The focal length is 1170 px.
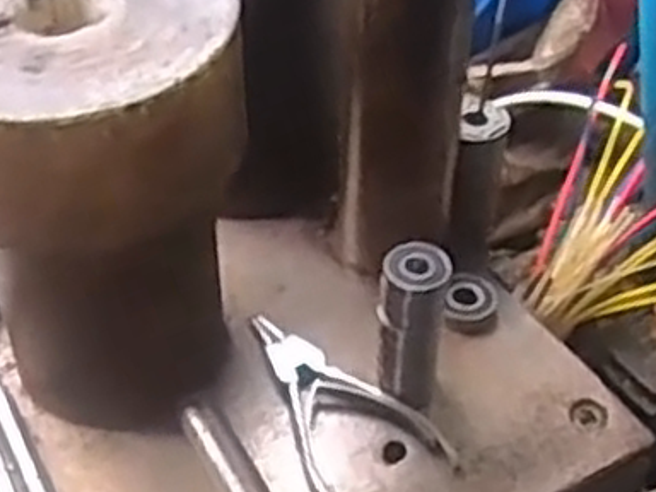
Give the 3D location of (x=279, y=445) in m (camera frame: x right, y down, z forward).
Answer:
(-0.024, 0.099, 0.577)

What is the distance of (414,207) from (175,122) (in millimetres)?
235

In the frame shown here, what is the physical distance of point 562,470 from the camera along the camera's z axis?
0.57m

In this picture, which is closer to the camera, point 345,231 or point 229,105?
point 229,105

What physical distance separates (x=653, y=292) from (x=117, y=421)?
13.58 inches

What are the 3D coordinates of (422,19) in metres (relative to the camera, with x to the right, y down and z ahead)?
(0.045, -0.108, 0.564)

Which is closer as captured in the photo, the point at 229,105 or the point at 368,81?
the point at 229,105

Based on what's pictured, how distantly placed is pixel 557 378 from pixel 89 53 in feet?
1.01

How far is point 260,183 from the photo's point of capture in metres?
0.71

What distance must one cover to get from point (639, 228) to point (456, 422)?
237 millimetres

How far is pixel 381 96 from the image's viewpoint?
597 mm

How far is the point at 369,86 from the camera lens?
0.60 metres

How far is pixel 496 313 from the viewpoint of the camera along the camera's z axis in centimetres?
64.6

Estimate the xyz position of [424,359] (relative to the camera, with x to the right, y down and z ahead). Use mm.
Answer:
(48, 57, 585)

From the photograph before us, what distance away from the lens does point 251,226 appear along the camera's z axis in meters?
0.71

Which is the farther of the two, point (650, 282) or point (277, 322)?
point (650, 282)

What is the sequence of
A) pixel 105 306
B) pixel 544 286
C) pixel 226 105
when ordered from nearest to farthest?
pixel 226 105 < pixel 105 306 < pixel 544 286

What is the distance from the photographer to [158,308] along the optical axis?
59.2 centimetres

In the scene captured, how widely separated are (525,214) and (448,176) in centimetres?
22.0

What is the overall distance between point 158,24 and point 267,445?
0.22m

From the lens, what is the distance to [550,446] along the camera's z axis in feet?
1.93

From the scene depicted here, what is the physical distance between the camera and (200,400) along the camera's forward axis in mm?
595

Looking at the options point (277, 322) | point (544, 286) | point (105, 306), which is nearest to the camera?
point (105, 306)
